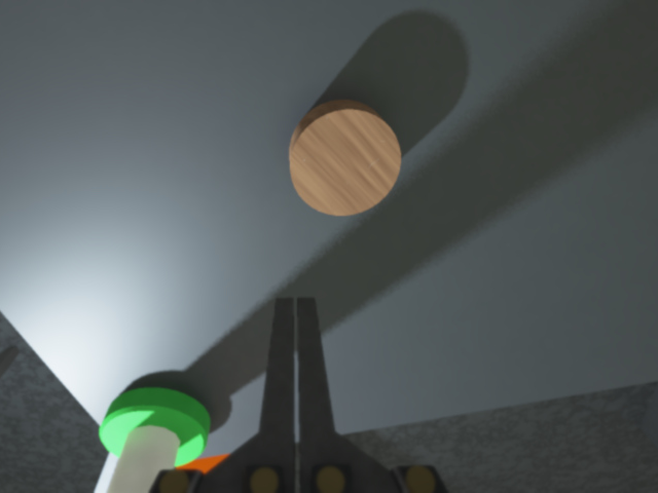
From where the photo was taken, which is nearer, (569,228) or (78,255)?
(78,255)

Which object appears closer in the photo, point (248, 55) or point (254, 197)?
point (248, 55)

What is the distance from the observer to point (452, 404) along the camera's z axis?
0.361 meters

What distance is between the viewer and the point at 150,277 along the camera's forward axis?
0.834ft

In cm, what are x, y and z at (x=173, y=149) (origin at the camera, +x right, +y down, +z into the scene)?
(-8.8, -5.5, 21.0)

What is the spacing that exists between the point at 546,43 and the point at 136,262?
265mm

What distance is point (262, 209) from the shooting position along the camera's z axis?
236 mm

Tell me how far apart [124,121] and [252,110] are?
69mm

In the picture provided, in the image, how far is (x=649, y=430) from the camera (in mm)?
2085

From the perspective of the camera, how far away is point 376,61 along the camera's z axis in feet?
0.654

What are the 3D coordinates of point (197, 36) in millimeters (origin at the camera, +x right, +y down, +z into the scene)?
(-64, -102, 183)

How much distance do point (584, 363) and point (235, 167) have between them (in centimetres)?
32.8

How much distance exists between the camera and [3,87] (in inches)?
7.23

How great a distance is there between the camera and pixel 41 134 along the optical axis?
198 mm

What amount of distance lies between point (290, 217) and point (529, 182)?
0.147 meters

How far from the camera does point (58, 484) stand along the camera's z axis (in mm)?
2000

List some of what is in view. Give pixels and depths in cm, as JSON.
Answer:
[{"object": "cylinder", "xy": [343, 157], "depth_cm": 20.1}]
